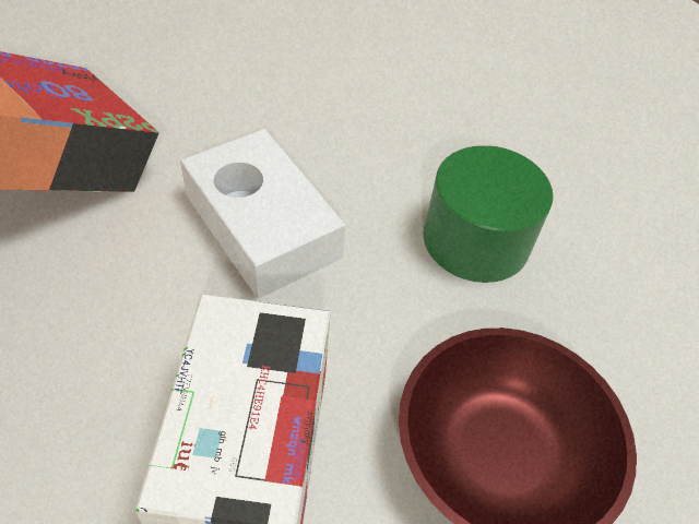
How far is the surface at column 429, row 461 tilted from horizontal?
Around 48°

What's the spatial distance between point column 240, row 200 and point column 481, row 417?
Around 12.5 cm

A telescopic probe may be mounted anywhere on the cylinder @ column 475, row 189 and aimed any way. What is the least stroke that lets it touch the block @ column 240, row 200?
Around 3.6 cm

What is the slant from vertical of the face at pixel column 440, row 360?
Around 27°

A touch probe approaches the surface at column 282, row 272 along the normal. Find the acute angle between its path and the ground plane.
Around 0°

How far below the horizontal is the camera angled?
Around 52°

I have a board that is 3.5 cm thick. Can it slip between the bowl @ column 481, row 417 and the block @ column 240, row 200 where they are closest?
Yep

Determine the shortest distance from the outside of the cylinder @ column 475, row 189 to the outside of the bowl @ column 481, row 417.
Around 3.5 cm

